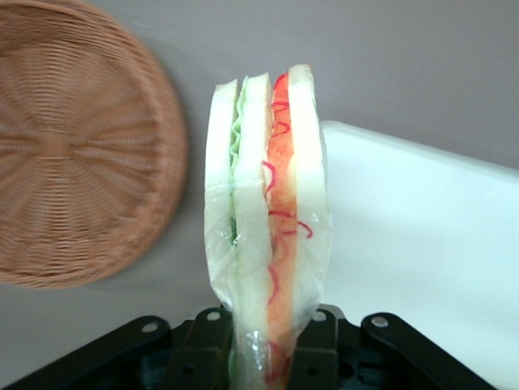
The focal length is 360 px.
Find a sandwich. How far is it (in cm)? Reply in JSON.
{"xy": [268, 225], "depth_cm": 12.5}
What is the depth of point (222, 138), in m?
0.15
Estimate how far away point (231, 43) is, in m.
0.39
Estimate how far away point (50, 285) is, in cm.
36.4
